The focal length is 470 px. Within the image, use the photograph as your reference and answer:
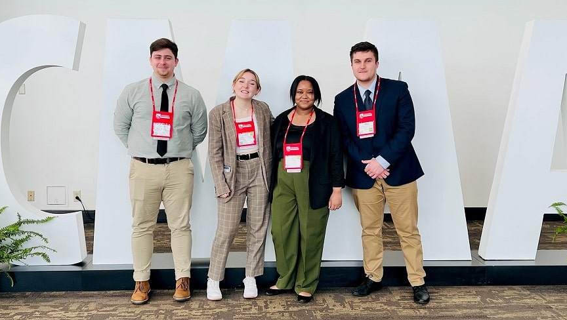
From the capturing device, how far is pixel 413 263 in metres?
2.98

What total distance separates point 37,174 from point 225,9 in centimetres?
280

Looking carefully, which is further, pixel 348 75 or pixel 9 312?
pixel 348 75

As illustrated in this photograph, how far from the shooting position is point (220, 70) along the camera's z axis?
5287 mm

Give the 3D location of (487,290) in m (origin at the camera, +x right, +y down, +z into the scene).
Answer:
(1.37, 0.87, 3.17)

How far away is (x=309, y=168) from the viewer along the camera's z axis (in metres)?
2.87

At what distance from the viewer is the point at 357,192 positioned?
121 inches

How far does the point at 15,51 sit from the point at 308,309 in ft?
8.29

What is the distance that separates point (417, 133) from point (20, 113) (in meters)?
4.27

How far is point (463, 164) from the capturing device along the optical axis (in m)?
5.50

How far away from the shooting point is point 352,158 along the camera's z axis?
3.00 meters

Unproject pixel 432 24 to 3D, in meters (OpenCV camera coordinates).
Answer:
(1.06, -0.96, 3.36)

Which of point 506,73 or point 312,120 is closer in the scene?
point 312,120

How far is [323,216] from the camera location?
294 cm

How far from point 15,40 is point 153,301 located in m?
1.94

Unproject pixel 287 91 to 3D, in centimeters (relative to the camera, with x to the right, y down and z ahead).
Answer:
(3, -48, 329)

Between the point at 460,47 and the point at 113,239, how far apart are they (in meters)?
4.26

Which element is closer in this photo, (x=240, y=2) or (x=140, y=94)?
(x=140, y=94)

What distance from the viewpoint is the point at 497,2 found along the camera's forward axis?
17.5ft

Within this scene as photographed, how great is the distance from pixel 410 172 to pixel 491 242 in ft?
3.12

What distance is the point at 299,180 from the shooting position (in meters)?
2.87
